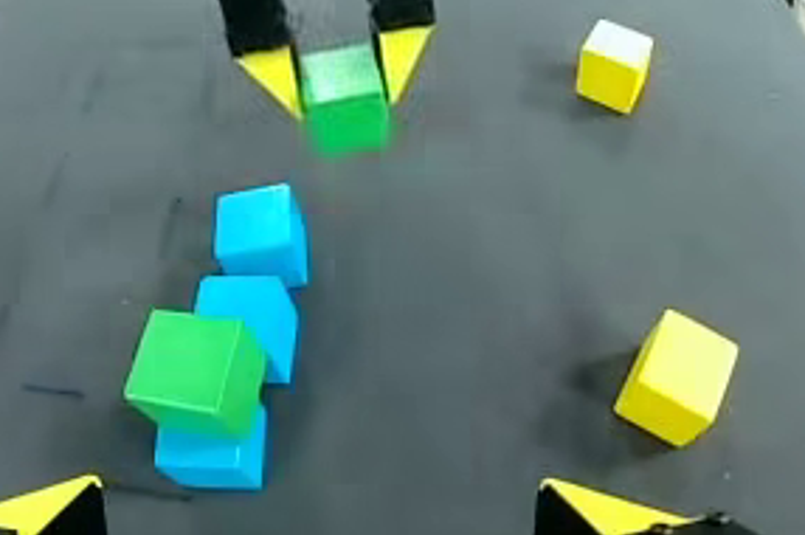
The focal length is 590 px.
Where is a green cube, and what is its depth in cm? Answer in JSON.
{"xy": [198, 370], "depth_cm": 16.4}
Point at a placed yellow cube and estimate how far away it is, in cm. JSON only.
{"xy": [617, 54], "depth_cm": 23.7}
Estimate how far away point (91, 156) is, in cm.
31.2
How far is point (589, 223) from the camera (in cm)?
23.1
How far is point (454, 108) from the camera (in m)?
0.278
